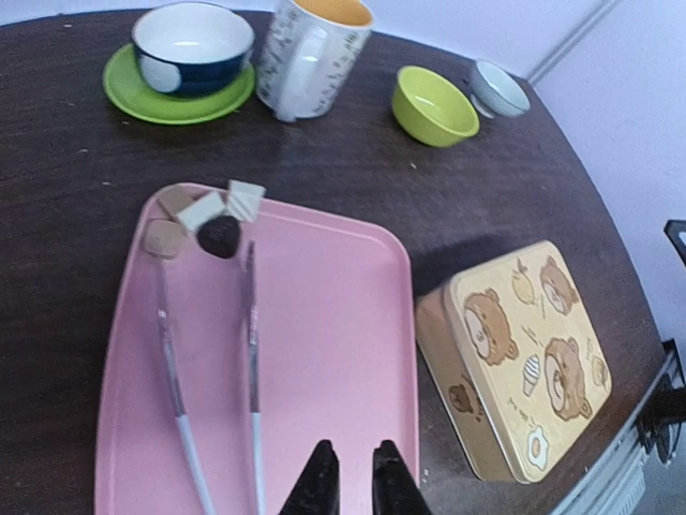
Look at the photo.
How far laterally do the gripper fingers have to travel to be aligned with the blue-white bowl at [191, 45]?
16.8 cm left
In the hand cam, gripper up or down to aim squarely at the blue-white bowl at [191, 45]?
Up
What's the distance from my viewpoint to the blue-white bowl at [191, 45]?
29.5 cm
